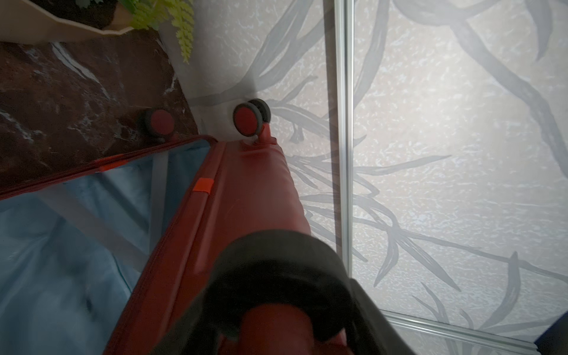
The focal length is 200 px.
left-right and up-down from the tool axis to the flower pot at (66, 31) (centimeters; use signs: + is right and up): (-19.1, 11.6)
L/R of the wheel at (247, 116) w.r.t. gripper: left
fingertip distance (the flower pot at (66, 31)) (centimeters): 26.8
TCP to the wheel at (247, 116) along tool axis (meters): 0.322
